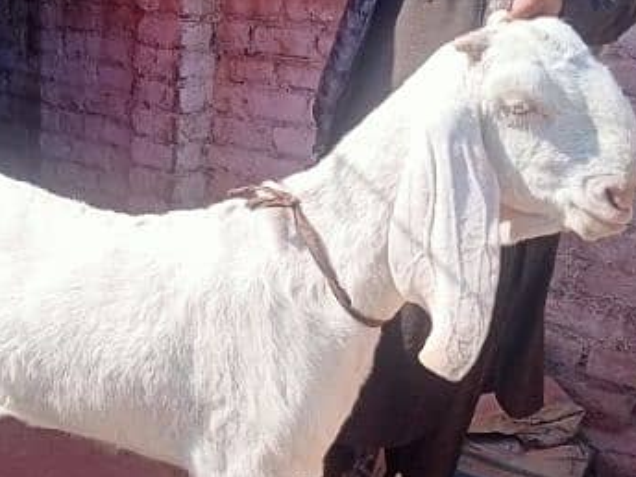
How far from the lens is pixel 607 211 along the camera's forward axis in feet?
5.69

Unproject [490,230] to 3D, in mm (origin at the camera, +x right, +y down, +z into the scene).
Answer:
(283, -11, 1783)

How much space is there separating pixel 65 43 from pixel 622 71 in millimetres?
2605

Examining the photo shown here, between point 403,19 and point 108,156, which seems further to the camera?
point 108,156

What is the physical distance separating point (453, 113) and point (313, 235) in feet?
1.21

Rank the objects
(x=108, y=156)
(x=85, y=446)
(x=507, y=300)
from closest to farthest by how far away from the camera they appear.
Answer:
1. (x=507, y=300)
2. (x=85, y=446)
3. (x=108, y=156)

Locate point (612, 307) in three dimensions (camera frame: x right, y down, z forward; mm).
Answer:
(943, 231, 3493)

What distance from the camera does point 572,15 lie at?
221 centimetres

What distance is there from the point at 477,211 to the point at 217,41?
2628 millimetres

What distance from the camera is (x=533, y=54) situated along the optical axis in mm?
1752

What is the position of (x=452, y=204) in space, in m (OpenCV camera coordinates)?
(0.22, -0.05, 1.79)

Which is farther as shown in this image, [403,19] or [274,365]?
[403,19]

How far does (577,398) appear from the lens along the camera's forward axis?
141 inches

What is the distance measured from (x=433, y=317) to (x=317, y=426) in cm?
36

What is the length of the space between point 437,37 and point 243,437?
119cm

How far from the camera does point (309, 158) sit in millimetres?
3970

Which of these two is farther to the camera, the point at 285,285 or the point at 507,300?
the point at 507,300

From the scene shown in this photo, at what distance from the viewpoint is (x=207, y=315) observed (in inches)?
78.8

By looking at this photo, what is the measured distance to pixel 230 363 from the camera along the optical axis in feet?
6.56

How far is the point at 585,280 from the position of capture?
3543mm

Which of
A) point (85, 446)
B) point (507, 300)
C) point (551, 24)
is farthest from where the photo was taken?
point (85, 446)

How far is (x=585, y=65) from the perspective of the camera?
1.76 m

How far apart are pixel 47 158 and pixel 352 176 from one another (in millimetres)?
3360
